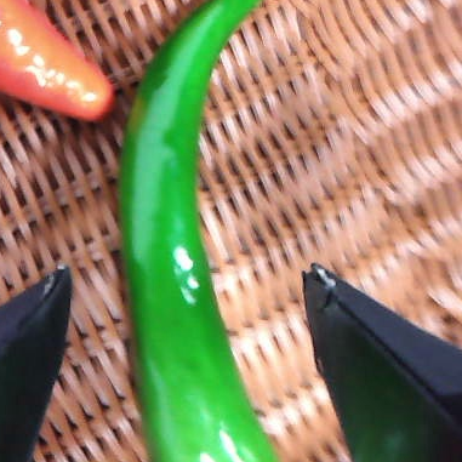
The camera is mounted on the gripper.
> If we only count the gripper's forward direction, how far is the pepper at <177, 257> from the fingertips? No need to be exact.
1 cm from the fingertips.
